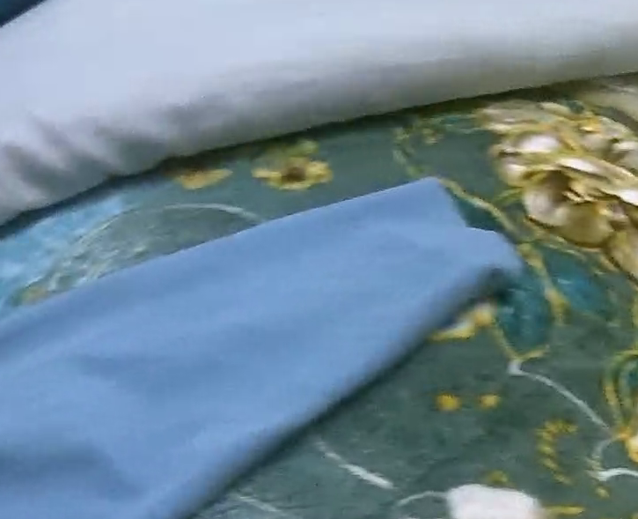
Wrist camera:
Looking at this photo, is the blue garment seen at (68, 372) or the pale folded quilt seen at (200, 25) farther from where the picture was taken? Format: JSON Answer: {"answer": "pale folded quilt"}
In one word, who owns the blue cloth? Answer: Unknown
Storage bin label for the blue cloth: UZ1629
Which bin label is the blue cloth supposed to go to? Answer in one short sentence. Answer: The blue cloth should go to the bin labelled UZ1629.
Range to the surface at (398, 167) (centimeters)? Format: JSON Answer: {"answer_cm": 40.3}
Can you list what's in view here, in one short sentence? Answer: A piece of blue fabric and a pale piece of fabric lie on a green floral-patterned cloth.
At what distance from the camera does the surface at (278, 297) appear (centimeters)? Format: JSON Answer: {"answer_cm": 31.6}
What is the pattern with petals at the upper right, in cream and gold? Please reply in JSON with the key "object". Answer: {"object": "printed flower"}
